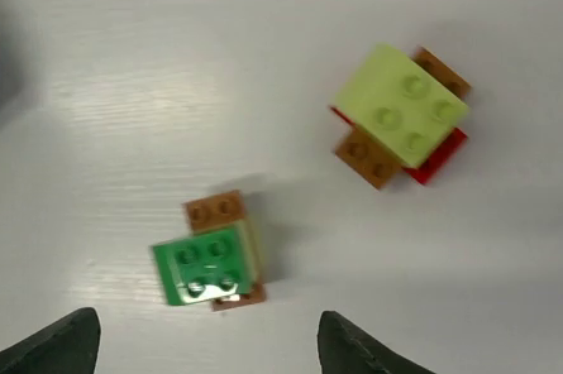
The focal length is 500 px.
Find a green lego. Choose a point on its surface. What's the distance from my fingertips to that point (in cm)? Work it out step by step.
Where the fingertips would meet: at (205, 323), depth ≈ 14.9 cm
Green lego: at (392, 99), depth ≈ 21.2 cm
Forward = object depth - fingertip depth = 21.2 - 14.9 = 6.3 cm
Right of the fingertips ≈ 7.8 cm
Down from the fingertips ≈ -8.8 cm
Total distance = sqrt(forward^2 + right^2 + down^2) = sqrt(6.3^2 + 7.8^2 + (-8.8)^2) = 13.3 cm
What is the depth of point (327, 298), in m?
0.299
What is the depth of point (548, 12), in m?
0.246
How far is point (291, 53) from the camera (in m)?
0.276
